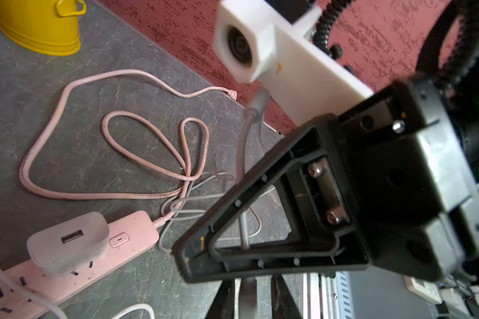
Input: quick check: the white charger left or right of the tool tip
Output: left
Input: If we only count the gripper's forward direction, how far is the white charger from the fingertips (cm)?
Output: 4.7 centimetres
